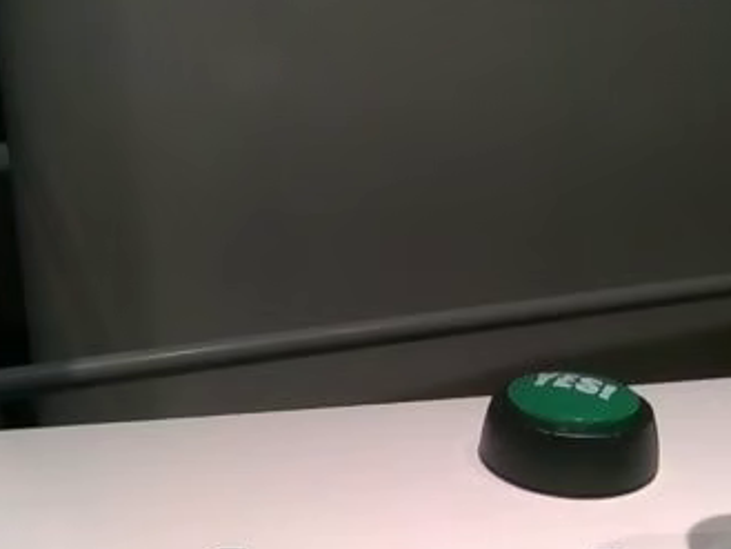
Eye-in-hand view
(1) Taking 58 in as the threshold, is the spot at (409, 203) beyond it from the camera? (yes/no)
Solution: No.
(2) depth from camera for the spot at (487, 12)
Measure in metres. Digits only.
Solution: 0.899
